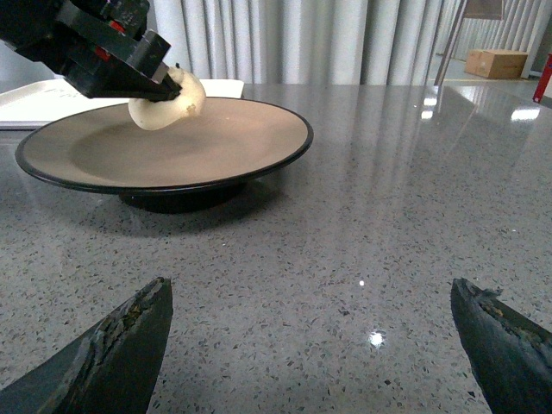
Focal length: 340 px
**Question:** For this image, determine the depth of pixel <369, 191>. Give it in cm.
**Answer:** 30.2 centimetres

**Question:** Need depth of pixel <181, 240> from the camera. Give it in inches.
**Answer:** 9.3 inches

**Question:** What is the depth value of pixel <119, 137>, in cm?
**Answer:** 32.6 centimetres

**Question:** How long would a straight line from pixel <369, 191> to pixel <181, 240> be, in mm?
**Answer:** 165 millimetres

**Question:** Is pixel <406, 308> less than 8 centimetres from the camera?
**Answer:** nope

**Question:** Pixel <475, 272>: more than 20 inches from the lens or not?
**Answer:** nope

